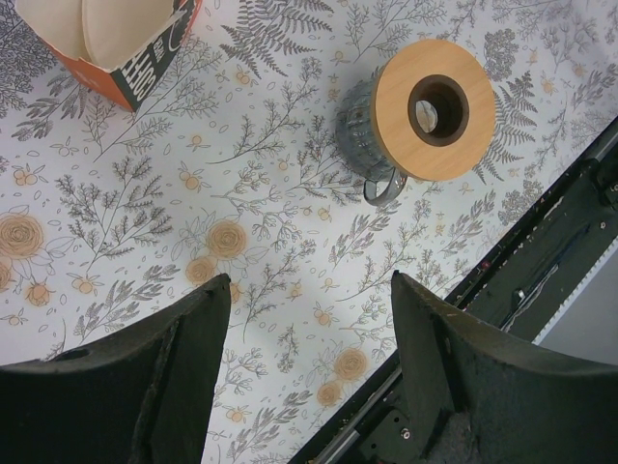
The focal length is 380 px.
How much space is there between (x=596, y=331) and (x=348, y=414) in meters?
0.39

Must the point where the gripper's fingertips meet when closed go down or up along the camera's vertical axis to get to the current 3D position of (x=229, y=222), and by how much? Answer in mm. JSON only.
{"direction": "up", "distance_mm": 30}

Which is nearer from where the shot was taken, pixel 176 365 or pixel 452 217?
pixel 176 365

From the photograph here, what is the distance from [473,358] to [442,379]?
0.02m

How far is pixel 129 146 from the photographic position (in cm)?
35.4

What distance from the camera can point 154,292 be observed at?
369mm

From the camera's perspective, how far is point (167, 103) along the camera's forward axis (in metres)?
0.36

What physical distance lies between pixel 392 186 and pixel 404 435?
307 millimetres

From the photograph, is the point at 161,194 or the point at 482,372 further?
the point at 161,194

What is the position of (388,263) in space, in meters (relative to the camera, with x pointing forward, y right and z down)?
(0.441, 0.086, 0.035)

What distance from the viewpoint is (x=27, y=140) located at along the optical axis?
330 mm

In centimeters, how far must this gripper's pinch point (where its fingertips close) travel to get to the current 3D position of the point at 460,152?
24.3

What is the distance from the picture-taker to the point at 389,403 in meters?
0.46

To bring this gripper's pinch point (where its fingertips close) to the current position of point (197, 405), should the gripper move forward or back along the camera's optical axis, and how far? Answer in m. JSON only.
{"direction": "back", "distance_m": 0.044}

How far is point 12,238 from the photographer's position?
33.2cm

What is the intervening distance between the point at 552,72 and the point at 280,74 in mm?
366

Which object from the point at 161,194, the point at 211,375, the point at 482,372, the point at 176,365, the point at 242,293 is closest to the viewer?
the point at 482,372

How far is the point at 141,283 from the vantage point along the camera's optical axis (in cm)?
36.5

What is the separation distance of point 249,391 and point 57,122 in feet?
1.05

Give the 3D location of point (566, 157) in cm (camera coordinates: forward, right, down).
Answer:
(50.8, 34.1, -10.3)

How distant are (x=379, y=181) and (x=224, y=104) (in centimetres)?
17.7

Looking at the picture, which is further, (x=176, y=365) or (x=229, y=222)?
(x=229, y=222)

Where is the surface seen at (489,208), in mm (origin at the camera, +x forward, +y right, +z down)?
(478, 221, -31)

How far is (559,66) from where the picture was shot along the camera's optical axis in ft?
1.62

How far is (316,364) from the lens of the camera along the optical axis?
42.4cm

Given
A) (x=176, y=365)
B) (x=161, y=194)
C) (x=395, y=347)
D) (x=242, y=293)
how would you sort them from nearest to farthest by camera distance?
(x=176, y=365) → (x=161, y=194) → (x=242, y=293) → (x=395, y=347)

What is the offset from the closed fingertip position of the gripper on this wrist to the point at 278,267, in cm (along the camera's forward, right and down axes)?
(25.5, -3.7, 1.7)
